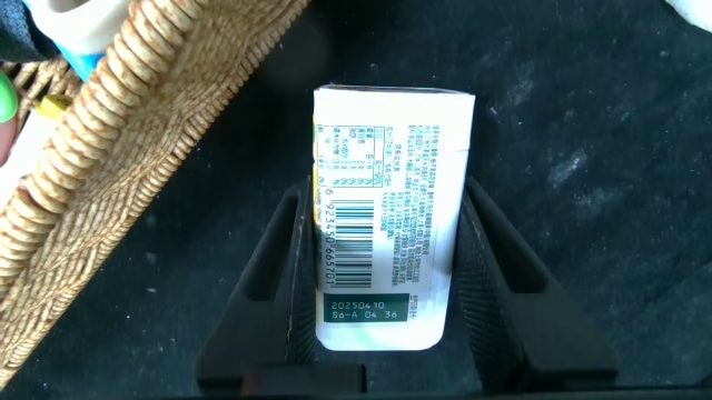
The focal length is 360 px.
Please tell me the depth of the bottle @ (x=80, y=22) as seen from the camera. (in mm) 63 mm
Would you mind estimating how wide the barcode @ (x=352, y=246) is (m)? 0.011 m
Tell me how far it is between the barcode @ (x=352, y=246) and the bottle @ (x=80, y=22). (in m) 0.075 m
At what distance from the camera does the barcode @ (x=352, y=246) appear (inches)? 3.9 in
